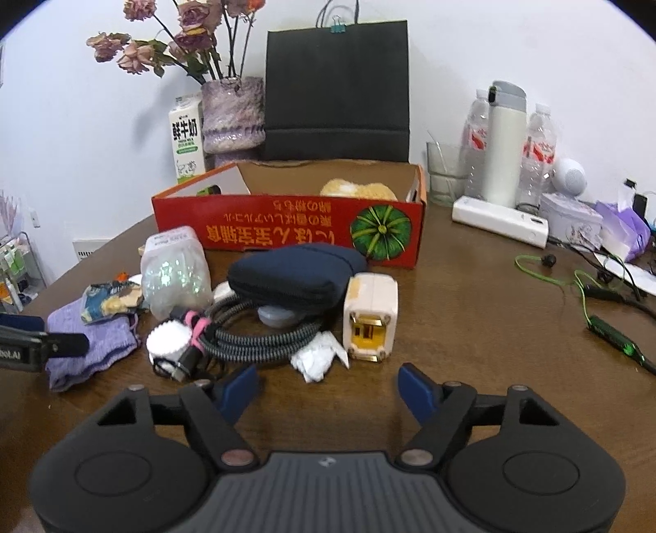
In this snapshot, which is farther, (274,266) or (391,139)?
(391,139)

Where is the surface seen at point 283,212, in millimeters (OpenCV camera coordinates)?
(-47, -85, 304)

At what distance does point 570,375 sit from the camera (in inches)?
6.77

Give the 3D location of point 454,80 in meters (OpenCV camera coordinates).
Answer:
(0.245, -0.418, 0.447)

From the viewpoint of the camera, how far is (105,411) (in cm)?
6.5

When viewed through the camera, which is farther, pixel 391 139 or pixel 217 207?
pixel 391 139

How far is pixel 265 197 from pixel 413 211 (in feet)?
0.49

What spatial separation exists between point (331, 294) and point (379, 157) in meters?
0.37

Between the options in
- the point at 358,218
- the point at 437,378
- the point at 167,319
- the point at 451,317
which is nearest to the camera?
the point at 437,378

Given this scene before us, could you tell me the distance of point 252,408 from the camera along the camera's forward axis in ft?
0.56

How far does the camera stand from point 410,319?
9.37 inches

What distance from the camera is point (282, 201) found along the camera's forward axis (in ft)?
0.97

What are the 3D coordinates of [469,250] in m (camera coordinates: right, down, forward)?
(0.173, -0.056, 0.344)

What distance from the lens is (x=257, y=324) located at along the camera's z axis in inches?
9.25

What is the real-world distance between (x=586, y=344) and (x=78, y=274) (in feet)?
1.99

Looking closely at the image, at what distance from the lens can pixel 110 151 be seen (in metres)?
0.68

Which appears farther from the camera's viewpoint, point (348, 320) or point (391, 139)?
point (391, 139)

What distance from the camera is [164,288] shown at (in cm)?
21.4

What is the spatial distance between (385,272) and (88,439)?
0.28 metres

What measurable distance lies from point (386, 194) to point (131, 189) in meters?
0.79

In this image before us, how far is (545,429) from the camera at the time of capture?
0.06 m

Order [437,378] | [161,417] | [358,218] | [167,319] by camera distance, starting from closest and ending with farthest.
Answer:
1. [161,417]
2. [437,378]
3. [167,319]
4. [358,218]

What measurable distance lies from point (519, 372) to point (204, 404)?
0.20 metres
